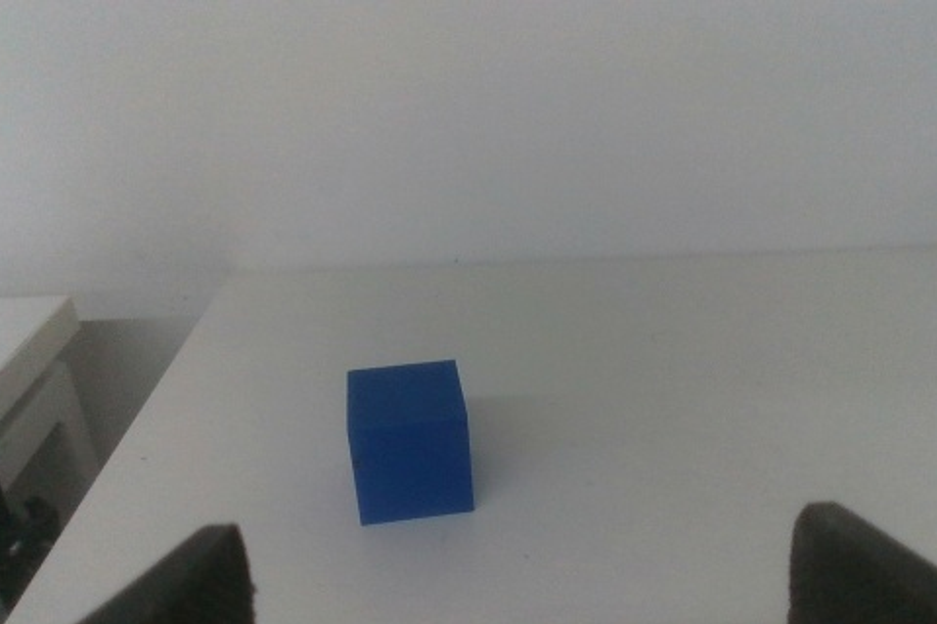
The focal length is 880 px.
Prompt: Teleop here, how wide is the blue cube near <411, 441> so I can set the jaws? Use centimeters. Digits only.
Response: 4.7

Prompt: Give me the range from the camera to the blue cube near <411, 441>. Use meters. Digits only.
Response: 0.361

